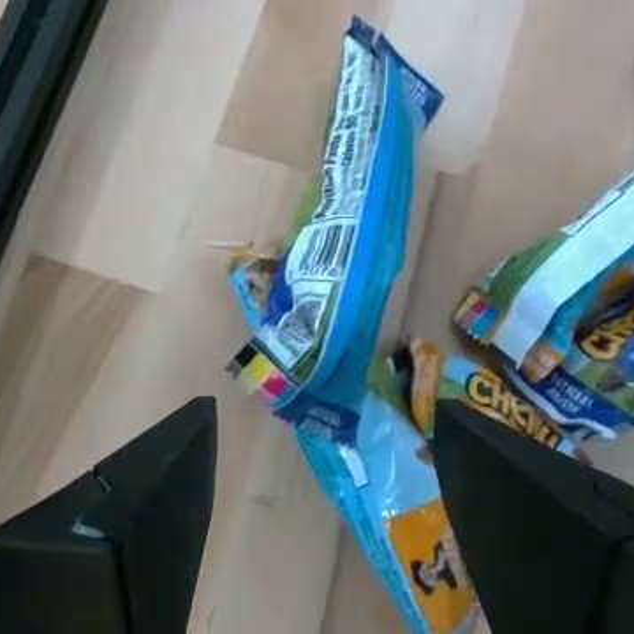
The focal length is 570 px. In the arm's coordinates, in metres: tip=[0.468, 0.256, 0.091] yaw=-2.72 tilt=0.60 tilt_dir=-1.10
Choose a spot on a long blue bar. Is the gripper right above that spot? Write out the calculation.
Long blue bar: at (349, 247)
Where the gripper would land: (321, 432)
Error right in the image ≈ 0.007 m
Error up in the image ≈ 0.043 m
Image right, in the arm's axes = (cos(yaw), sin(yaw)) = (cos(-2.72), sin(-2.72)) = (-0.912, -0.409)
Image up, in the arm's axes = (-sin(yaw), cos(yaw)) = (0.409, -0.912)
Move = error right * image right + error up * image up = 0.007 * (-0.912, -0.409) + 0.043 * (0.409, -0.912) = (0.011, -0.042) m
Goal = tip + move = (0.468, 0.256) + (0.011, -0.042) = (0.479, 0.214) m
Distance to move = sqrt(0.011^2 + (-0.042)^2) = 0.043 m
Lined up (within 0.02 m)? 0.043 >= 0.02, so no
